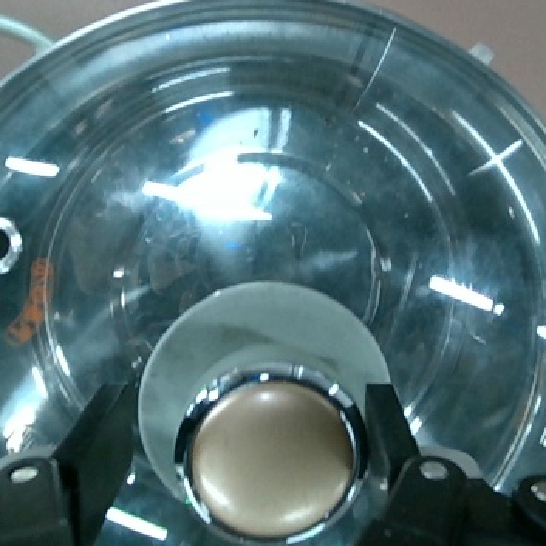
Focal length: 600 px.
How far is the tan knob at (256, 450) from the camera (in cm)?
13.3
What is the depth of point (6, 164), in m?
0.19
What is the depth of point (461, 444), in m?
0.21
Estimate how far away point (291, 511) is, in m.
0.13
